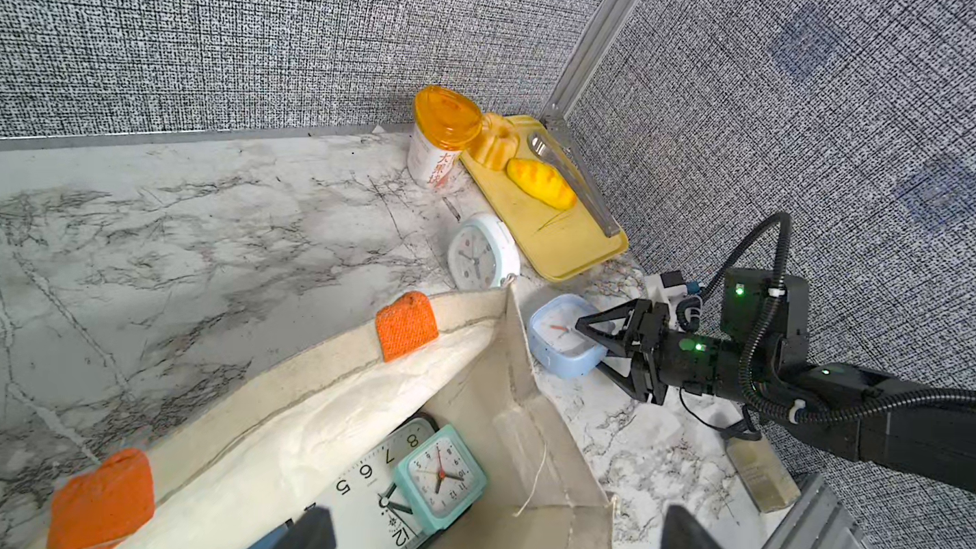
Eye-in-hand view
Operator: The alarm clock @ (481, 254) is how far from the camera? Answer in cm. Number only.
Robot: 54
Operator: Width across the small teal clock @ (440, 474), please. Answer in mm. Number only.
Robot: 63
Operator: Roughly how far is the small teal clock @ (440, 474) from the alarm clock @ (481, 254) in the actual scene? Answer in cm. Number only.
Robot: 23
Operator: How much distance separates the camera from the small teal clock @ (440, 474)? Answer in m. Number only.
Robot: 0.39
